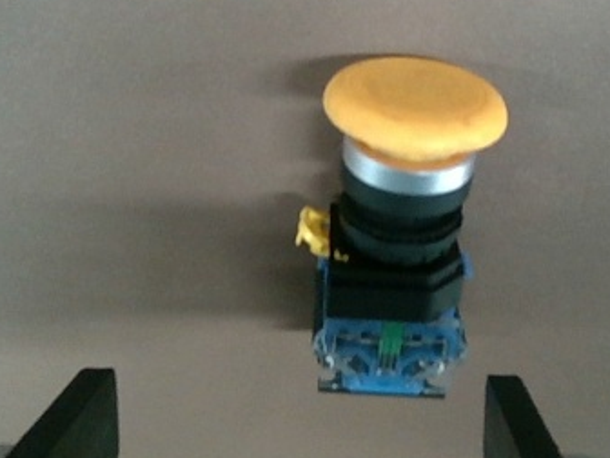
Quick one: fingertip distance to the button located at <396, 238> in meters? Answer: About 0.050 m straight-line.
